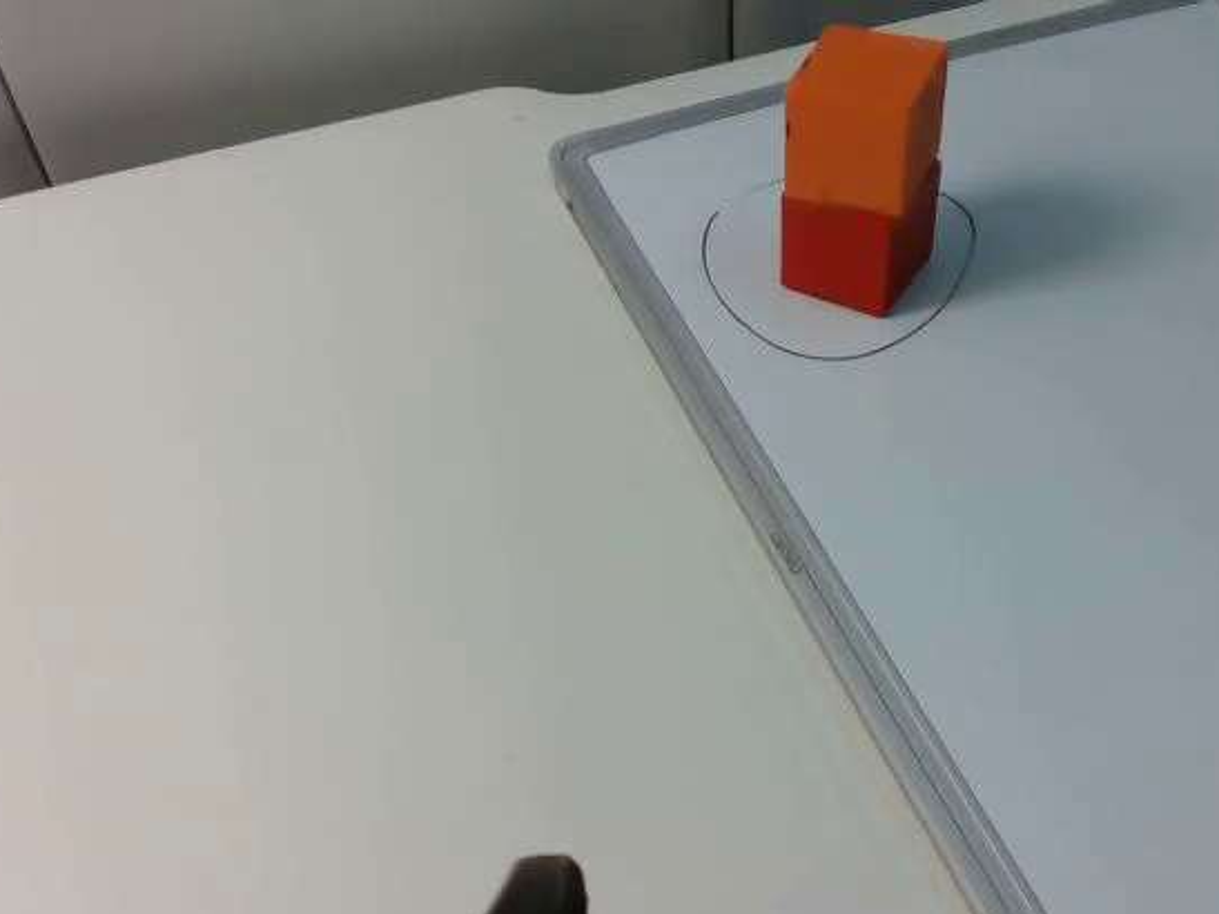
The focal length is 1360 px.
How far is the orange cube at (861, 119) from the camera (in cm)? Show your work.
Actual span ≈ 6.1 cm
Edges: (786, 107), (938, 132)
Span in the image = sqrt((938 - 786)^2 + (132 - 107)^2) = 154 px
Distance = focal length * actual span / span in the image = 1360 * 6.1 / 154 = 53.9 cm
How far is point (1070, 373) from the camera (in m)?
0.554
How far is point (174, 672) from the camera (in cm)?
48.4
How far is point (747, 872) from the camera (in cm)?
42.2
